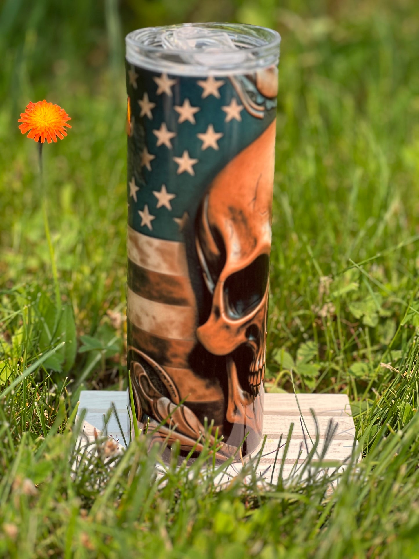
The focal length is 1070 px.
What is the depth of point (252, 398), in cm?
54.9
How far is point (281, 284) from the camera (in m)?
0.705
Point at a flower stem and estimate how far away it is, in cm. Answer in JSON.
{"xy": [47, 230], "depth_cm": 60.2}
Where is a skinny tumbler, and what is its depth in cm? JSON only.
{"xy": [199, 228], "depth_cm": 50.2}
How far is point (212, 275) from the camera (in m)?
0.512
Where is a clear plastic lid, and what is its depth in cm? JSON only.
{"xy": [203, 48], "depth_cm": 49.4}
